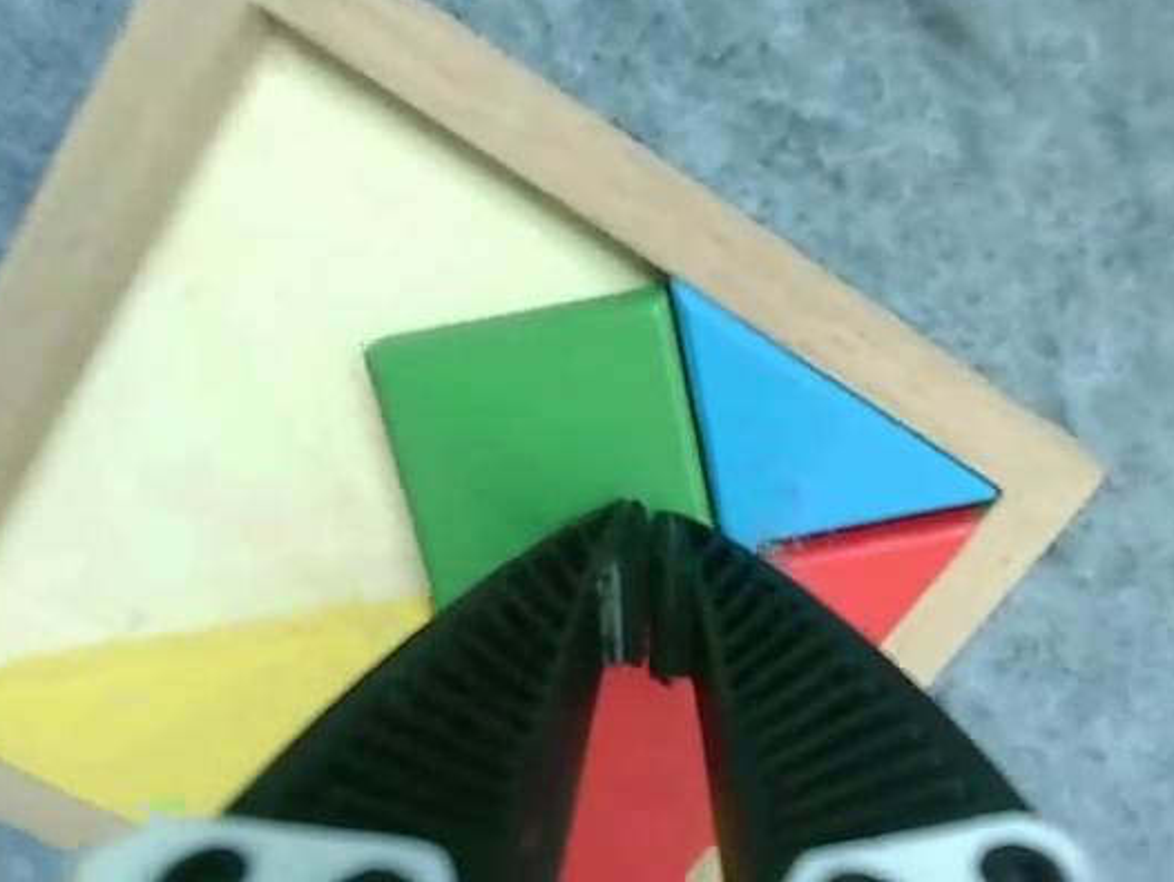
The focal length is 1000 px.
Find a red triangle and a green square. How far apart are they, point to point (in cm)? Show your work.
Red triangle: pixel (643, 827), depth ≈ 13.4 cm
Green square: pixel (543, 414), depth ≈ 11.7 cm
Difference in the image plane ≈ 5.7 cm
Depth difference = 13.4 − 11.7 = 1.7 cm
Distance = √(difference in the image plane² + depth difference²) = √(5.7² + 1.7²) = 5.9 cm
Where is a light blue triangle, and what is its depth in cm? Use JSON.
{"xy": [806, 458], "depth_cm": 12.0}
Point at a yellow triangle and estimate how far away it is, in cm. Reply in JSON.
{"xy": [146, 726], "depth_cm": 12.6}
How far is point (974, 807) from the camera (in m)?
0.079
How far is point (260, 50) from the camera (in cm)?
11.0
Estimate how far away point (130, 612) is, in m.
0.130
